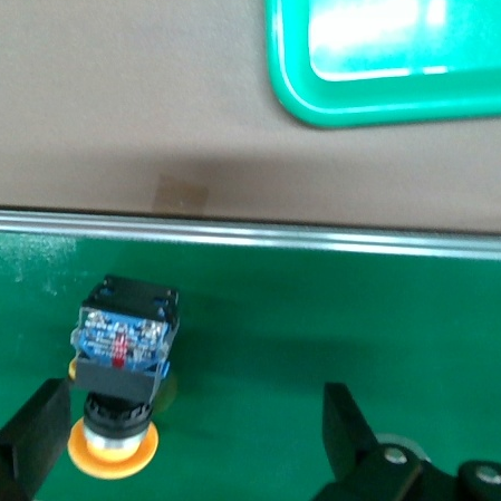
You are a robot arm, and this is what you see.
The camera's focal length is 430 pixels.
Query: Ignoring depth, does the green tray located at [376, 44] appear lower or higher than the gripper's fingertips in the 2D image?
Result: higher
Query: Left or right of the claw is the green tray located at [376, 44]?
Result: right
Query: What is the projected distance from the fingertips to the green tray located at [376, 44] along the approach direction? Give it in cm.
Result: about 6.6 cm
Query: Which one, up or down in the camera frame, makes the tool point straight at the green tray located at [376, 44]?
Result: up
